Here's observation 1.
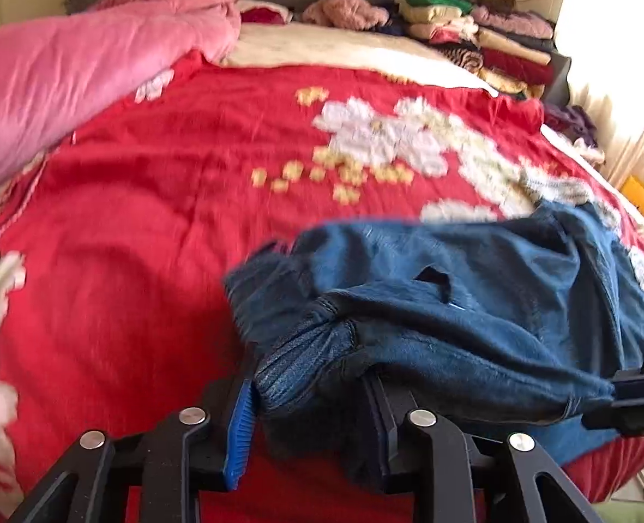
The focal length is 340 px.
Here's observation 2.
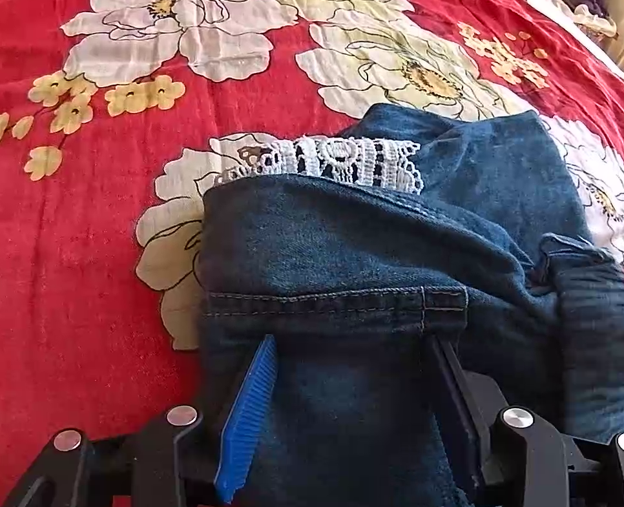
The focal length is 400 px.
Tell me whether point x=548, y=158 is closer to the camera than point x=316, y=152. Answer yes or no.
No

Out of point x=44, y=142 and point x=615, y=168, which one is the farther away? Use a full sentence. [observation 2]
In terms of distance to the camera, between point x=44, y=142 and point x=615, y=168 the larger belongs to point x=615, y=168.

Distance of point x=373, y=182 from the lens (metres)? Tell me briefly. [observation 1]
The distance from the camera to point x=373, y=182 is 0.300m.

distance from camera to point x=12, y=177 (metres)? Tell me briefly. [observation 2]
The camera is separated from point x=12, y=177 by 0.153m.

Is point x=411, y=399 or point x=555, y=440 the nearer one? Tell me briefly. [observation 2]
Depth-wise, of point x=411, y=399 and point x=555, y=440, the nearer is point x=555, y=440.

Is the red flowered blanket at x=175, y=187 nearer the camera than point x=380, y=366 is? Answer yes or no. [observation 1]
No

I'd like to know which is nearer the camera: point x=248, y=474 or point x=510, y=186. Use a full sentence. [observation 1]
Between point x=248, y=474 and point x=510, y=186, the one that comes first in depth is point x=248, y=474.

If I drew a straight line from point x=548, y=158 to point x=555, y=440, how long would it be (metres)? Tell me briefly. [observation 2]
Point x=548, y=158 and point x=555, y=440 sit about 0.163m from each other.

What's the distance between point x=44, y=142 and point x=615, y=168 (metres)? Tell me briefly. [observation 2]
The estimated distance from point x=615, y=168 to point x=44, y=142 is 0.376m.

